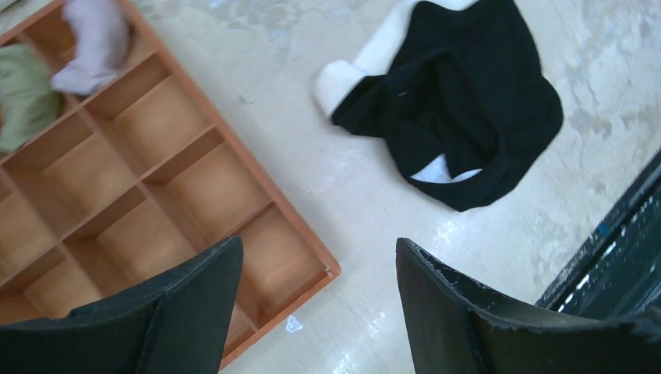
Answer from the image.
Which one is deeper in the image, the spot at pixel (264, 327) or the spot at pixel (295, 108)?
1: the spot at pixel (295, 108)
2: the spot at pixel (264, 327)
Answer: 1
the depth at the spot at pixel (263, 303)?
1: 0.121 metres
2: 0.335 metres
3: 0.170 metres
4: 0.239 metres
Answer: 2
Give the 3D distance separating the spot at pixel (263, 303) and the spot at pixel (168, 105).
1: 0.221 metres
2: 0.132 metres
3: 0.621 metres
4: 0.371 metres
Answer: 1
